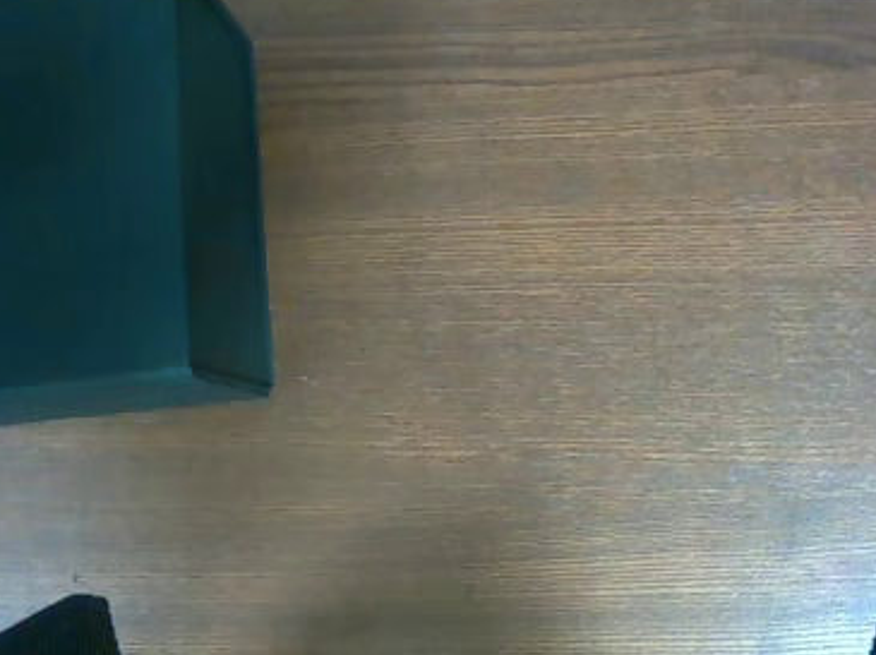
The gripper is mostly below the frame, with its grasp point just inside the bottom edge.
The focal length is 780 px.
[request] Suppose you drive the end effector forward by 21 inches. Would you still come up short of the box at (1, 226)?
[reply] No
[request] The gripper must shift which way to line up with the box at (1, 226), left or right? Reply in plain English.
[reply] To grasp the box at (1, 226), the jaws have to slide left.
